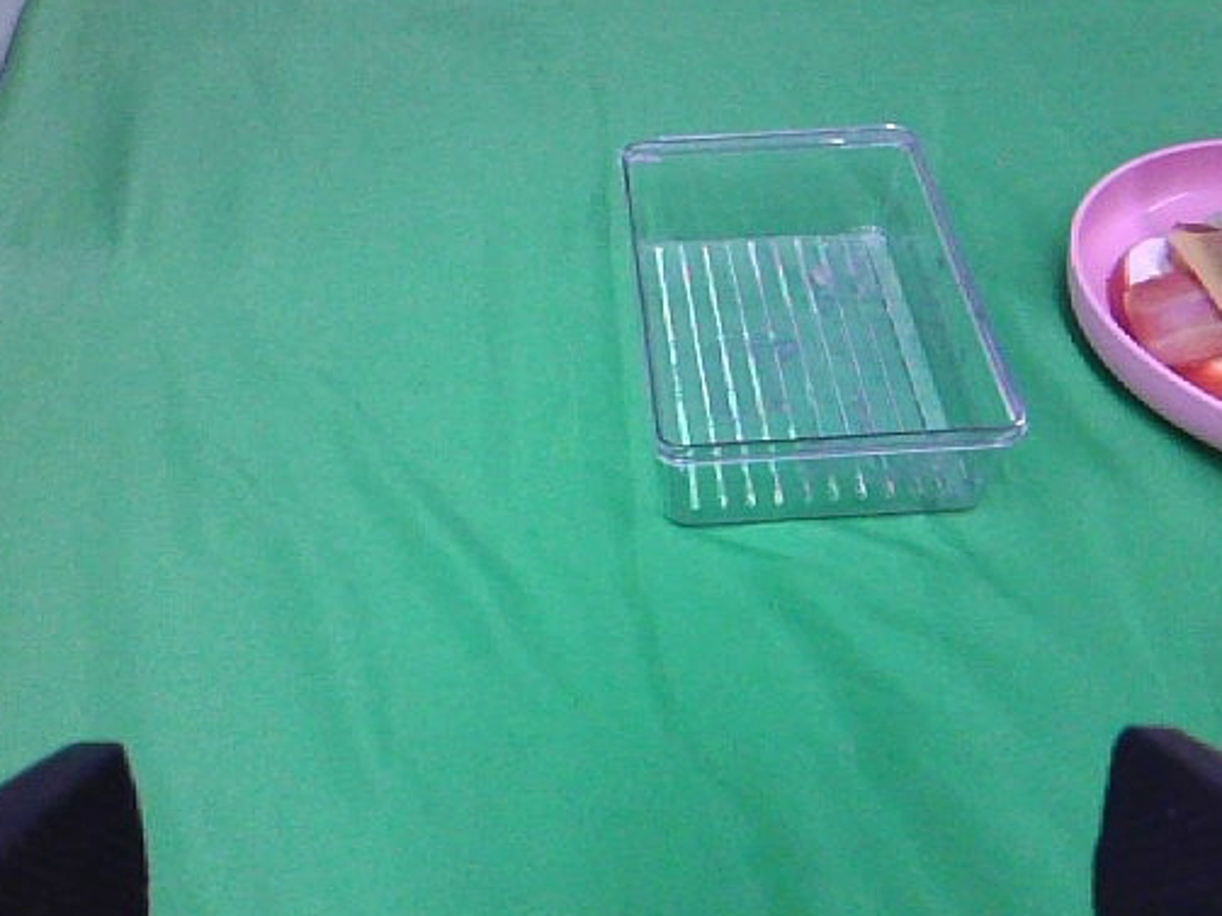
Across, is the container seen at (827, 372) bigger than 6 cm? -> yes
